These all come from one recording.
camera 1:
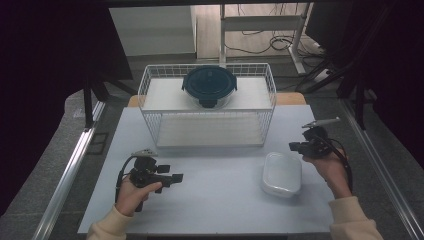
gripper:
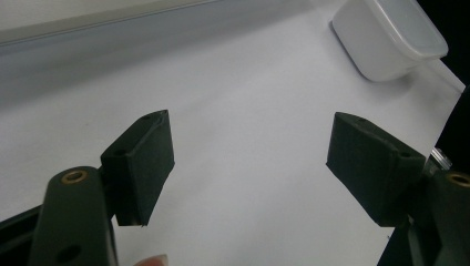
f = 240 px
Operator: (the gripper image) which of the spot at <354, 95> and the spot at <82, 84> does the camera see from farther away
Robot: the spot at <354, 95>
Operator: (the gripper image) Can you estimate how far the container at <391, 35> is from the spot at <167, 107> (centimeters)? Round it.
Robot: approximately 26 cm
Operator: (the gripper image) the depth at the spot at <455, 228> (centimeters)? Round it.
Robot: approximately 5 cm
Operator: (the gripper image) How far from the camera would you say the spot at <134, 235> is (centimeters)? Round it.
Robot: approximately 14 cm
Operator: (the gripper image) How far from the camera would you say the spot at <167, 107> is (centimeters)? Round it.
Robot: approximately 19 cm
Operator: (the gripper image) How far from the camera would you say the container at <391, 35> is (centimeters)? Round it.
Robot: approximately 27 cm
